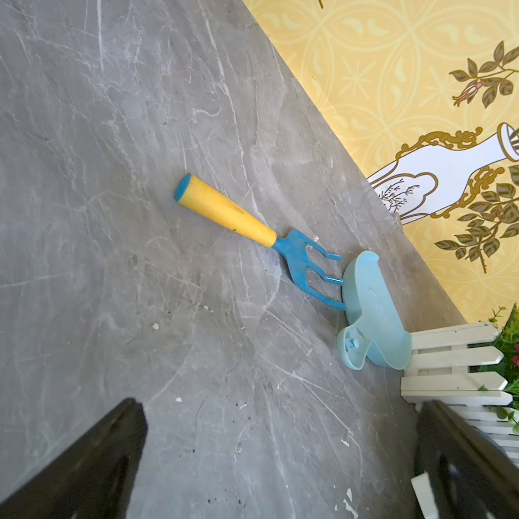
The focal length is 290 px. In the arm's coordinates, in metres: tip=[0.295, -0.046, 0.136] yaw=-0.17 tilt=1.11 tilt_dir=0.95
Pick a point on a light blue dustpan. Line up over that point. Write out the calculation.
Light blue dustpan: at (360, 341)
Going straight down, the gripper lands at: (142, 413)
Offset right in the image ≈ 0.203 m
Offset up in the image ≈ 0.062 m
Image right, in the arm's axes = (cos(yaw), sin(yaw)) = (cos(-0.17), sin(-0.17)) = (0.986, -0.169)
Image up, in the arm's axes = (-sin(yaw), cos(yaw)) = (0.169, 0.986)
Move = offset right × image right + offset up × image up = 0.203 × (0.986, -0.169) + 0.062 × (0.169, 0.986) = (0.211, 0.027) m
Target = tip + move = (0.295, -0.046) + (0.211, 0.027) = (0.506, -0.019) m
Length of the move = √(0.211² + 0.027²) = 0.213 m
Already lined up (within 0.02 m)? 0.213 ≥ 0.02, so no
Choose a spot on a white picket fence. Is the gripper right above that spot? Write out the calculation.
White picket fence: at (437, 377)
Going straight down, the gripper lands at: (142, 413)
Offset right in the image ≈ 0.334 m
Offset up in the image ≈ 0.034 m
Image right, in the arm's axes = (cos(yaw), sin(yaw)) = (cos(-0.17), sin(-0.17)) = (0.986, -0.169)
Image up, in the arm's axes = (-sin(yaw), cos(yaw)) = (0.169, 0.986)
Move = offset right × image right + offset up × image up = 0.334 × (0.986, -0.169) + 0.034 × (0.169, 0.986) = (0.335, -0.023) m
Target = tip + move = (0.295, -0.046) + (0.335, -0.023) = (0.630, -0.069) m
Length of the move = √(0.335² + (-0.023)²) = 0.336 m
Lined up (within 0.02 m)? 0.336 ≥ 0.02, so no
